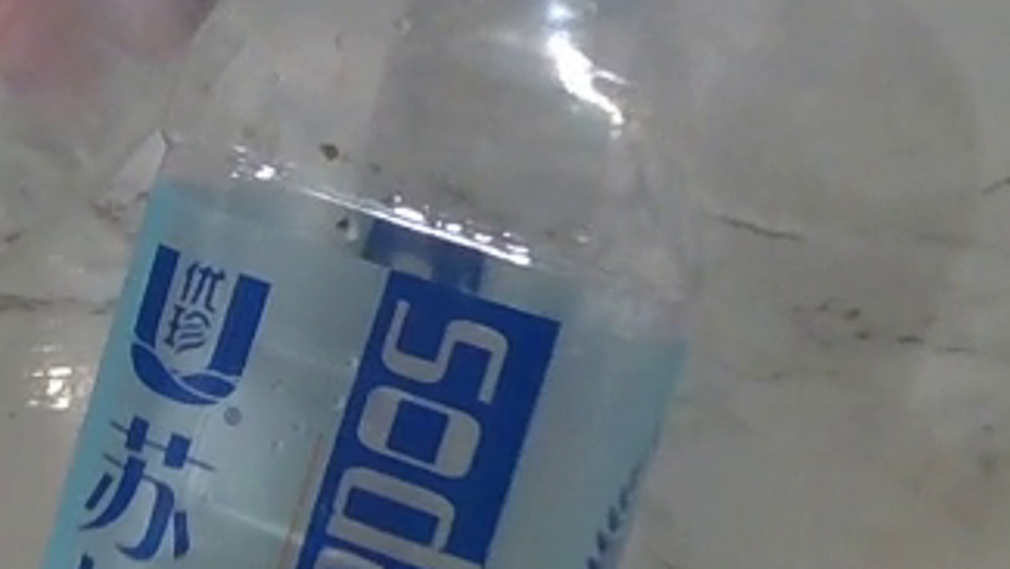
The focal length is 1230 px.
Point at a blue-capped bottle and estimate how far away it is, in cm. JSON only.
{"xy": [396, 340], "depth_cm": 10.8}
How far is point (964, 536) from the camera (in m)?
0.148
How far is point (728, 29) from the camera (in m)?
0.156
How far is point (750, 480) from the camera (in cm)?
15.5
